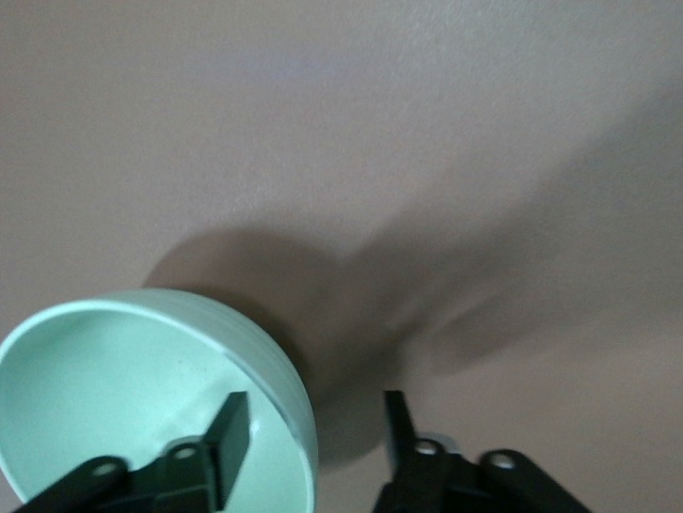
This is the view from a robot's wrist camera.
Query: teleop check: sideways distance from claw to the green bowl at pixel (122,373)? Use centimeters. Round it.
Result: 9cm left
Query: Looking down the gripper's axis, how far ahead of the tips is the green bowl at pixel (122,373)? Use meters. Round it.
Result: 0.02m
